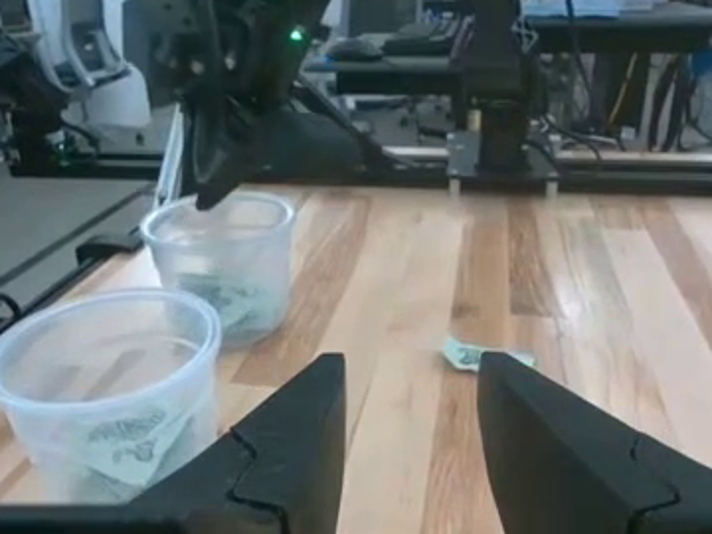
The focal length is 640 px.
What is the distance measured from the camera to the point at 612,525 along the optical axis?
6.0 cm

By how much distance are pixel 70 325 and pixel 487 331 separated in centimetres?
27.5

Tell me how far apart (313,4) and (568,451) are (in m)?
0.355

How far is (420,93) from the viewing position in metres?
1.244

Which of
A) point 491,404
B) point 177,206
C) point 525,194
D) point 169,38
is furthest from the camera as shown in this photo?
point 525,194

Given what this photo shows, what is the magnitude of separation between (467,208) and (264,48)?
0.363m

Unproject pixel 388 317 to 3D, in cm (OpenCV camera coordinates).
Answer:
(2.4, 3.8, 48.3)

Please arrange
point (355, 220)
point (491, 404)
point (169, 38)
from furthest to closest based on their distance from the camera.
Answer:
point (355, 220) → point (169, 38) → point (491, 404)

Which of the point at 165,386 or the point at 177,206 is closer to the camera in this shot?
the point at 165,386

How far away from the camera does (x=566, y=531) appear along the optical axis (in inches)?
2.80

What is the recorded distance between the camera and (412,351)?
0.439m

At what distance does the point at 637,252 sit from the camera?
1.891ft

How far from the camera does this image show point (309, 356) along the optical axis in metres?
0.438

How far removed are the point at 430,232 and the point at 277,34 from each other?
302 mm

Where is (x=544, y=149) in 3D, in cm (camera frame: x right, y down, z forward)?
(21.8, -13.6, 74.3)

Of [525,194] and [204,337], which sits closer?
[204,337]

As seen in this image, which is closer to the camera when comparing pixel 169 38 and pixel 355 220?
pixel 169 38

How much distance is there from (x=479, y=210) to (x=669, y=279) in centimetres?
21.7

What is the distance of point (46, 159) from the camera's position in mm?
859

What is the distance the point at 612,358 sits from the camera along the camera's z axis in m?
0.423

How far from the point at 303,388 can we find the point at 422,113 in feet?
4.073

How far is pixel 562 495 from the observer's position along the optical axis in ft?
0.233

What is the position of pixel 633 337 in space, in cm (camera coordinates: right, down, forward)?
(19.3, 4.9, 44.5)
